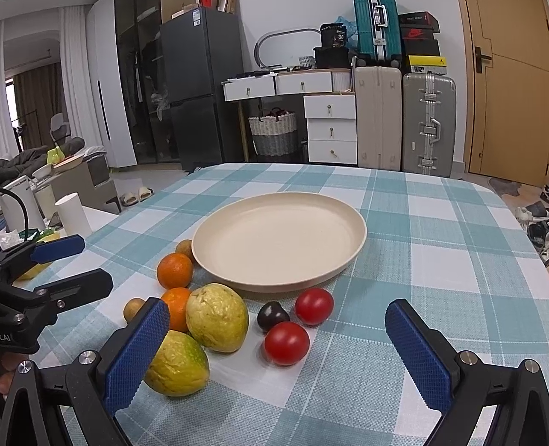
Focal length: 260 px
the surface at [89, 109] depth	272.3 cm
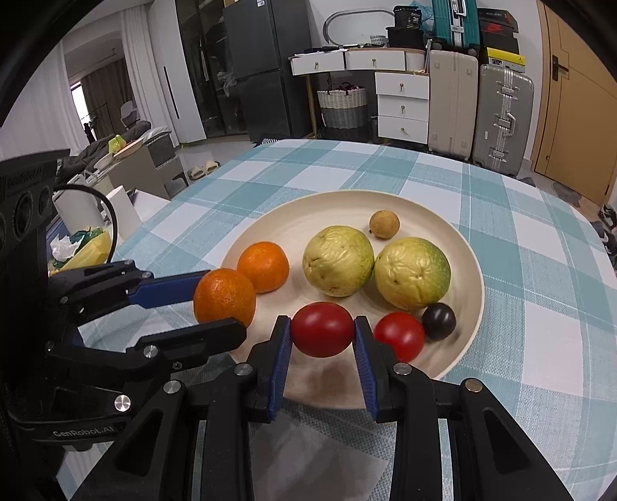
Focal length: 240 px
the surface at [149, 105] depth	239.8 cm
